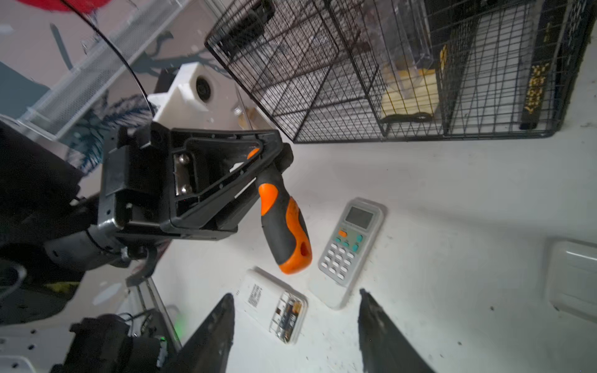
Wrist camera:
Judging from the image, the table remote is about 136 mm long.
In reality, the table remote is 56 mm wide.
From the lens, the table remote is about 271 mm away.
